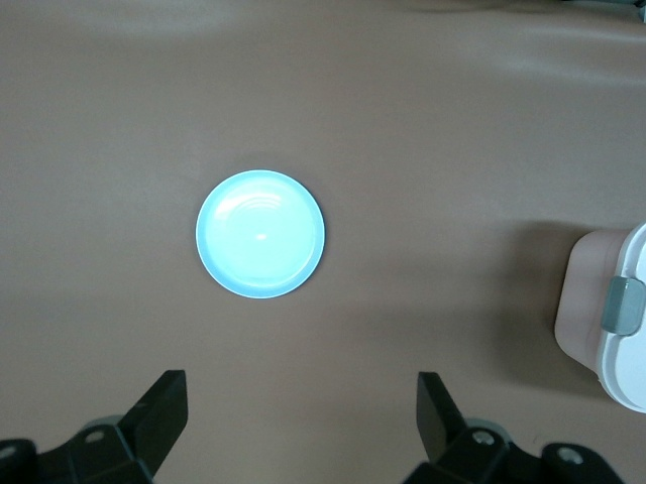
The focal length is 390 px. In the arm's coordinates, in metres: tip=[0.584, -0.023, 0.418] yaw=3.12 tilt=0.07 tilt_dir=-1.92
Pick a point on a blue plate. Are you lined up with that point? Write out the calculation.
Blue plate: at (260, 227)
Going straight down, the gripper lands at: (313, 282)
Offset right in the picture ≈ -0.076 m
Offset up in the picture ≈ 0.084 m
Picture right, in the arm's axes = (cos(yaw), sin(yaw)) = (cos(3.12), sin(3.12)) = (-1.000, 0.022)
Picture up, in the arm's axes = (-sin(yaw), cos(yaw)) = (-0.022, -1.000)
Move = offset right × picture right + offset up × picture up = -0.076 × (-1.000, 0.022) + 0.084 × (-0.022, -1.000) = (0.074, -0.086) m
Goal = tip + move = (0.584, -0.023) + (0.074, -0.086) = (0.658, -0.109) m
Distance to move = √(0.074² + (-0.086)²) = 0.113 m
Lined up (within 0.02 m)? 0.113 ≥ 0.02, so no
